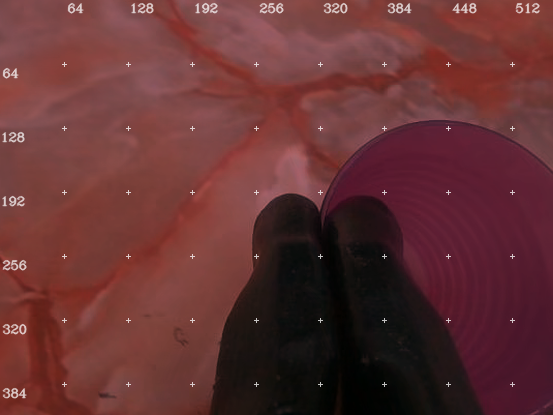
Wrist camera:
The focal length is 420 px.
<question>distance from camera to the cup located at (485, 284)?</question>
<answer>5.3 in</answer>
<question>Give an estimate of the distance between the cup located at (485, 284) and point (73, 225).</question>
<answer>6.4 in</answer>
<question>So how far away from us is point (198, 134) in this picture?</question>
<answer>8.3 in</answer>
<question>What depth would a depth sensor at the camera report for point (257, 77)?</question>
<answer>9.2 in</answer>
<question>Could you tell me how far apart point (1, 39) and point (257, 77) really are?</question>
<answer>5.5 in</answer>
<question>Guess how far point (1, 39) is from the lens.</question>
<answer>9.1 in</answer>
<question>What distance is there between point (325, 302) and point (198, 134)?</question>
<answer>6.4 in</answer>
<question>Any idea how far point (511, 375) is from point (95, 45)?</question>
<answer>9.7 in</answer>
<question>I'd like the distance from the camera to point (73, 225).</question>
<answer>7.2 in</answer>
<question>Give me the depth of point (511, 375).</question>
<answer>4.2 in</answer>
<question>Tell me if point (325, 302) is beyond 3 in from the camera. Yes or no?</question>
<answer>no</answer>
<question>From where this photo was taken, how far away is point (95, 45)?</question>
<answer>9.3 in</answer>
